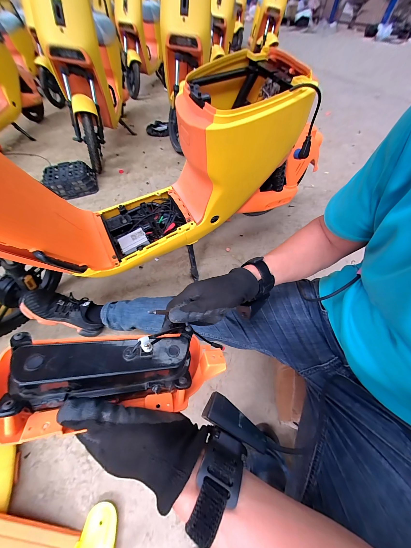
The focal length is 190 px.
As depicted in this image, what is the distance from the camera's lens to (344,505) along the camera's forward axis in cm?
20.0

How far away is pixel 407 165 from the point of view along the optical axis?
181 mm

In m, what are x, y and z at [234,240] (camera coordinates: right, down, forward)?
(0.152, -0.174, 0.986)

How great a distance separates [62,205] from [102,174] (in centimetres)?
102.7

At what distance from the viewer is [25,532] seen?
1.447 feet

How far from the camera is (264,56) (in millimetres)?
539

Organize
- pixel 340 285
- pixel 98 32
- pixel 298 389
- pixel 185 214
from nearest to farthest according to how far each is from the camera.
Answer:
pixel 340 285 → pixel 298 389 → pixel 185 214 → pixel 98 32

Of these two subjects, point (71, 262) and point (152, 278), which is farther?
point (152, 278)

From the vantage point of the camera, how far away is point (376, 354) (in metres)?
0.258

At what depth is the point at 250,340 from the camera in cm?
45.0

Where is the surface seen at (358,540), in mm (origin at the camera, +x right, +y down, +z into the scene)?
(120, 210, 149)

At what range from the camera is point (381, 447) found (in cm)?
24.3

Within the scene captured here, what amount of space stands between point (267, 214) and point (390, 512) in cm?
106.4

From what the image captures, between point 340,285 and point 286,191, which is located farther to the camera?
point 286,191

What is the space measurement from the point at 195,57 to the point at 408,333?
1948 mm

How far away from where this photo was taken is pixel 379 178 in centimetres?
20.9

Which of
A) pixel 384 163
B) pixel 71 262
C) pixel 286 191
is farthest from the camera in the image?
pixel 286 191

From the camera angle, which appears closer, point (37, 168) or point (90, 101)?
point (90, 101)

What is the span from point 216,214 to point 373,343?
58.4 centimetres

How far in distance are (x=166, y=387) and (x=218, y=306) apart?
0.117m

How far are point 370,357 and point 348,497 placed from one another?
0.518 feet

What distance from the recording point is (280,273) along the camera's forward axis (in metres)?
0.325

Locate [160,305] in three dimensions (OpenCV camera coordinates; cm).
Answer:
(-14.0, 9.7, 59.0)
